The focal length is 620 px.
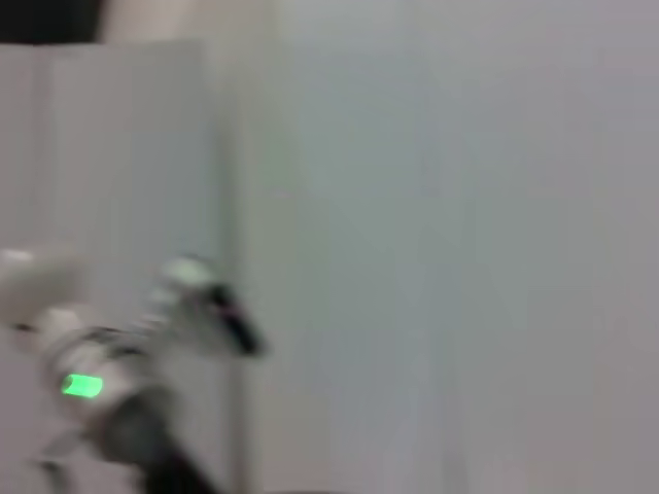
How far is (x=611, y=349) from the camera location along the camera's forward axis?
1.377 ft

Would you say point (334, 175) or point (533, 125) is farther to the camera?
point (334, 175)

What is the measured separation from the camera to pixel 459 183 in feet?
1.757

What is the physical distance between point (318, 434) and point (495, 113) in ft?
1.475

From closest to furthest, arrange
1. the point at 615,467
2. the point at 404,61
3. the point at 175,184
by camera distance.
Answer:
1. the point at 615,467
2. the point at 404,61
3. the point at 175,184

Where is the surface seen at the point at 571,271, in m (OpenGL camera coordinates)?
(0.166, -0.016, -0.443)

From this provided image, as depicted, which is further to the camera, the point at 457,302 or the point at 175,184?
the point at 175,184

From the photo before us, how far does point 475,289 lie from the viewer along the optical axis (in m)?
0.525

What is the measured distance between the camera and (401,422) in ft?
2.024

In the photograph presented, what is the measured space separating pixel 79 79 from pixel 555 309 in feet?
2.558

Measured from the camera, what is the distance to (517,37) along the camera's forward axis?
1.545 ft

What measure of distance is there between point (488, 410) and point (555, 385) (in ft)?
0.243

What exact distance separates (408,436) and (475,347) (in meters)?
0.136

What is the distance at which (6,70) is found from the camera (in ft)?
2.974

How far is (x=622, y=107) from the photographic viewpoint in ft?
1.322

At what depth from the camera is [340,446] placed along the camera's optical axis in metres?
0.716

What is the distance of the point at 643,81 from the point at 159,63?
30.18 inches

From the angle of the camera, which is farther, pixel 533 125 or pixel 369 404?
pixel 369 404

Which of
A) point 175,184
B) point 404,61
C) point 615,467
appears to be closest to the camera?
point 615,467

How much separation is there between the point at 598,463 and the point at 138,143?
769 millimetres

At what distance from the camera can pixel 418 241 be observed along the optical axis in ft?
1.926

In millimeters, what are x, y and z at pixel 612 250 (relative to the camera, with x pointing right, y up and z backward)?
(182, -1, -416)

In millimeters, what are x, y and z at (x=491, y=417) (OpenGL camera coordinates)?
(127, -138, -513)
